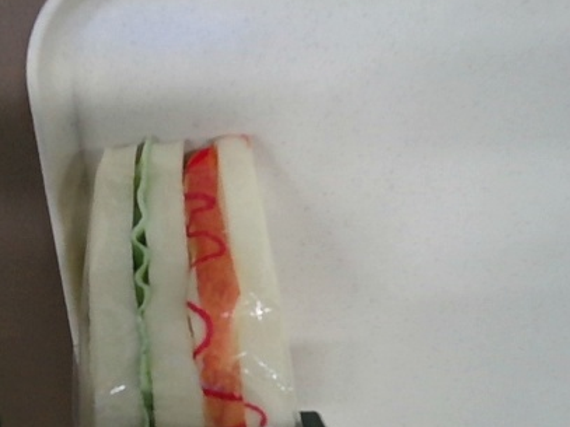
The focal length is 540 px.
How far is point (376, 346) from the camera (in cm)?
20.5
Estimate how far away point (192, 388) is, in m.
0.141
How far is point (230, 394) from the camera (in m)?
0.140
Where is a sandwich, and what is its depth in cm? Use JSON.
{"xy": [185, 368], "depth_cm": 14.3}
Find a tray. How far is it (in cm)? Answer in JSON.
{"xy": [437, 186], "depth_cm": 18.6}
